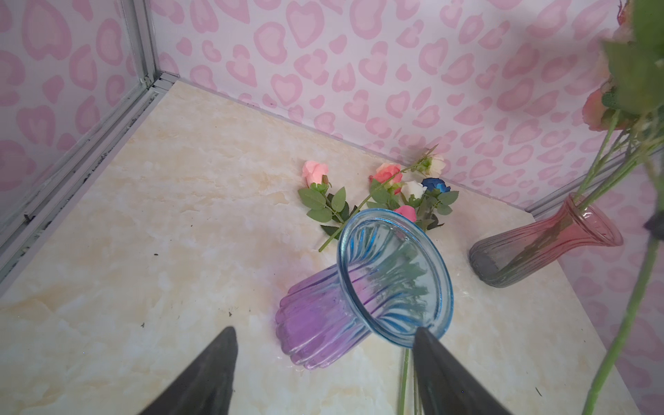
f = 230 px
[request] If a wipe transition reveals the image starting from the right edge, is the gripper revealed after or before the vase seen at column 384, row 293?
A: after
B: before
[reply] A
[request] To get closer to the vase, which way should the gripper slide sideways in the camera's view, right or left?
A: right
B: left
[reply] A
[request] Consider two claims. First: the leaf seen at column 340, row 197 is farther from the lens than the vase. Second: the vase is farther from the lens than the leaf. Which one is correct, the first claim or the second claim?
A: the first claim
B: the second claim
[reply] A
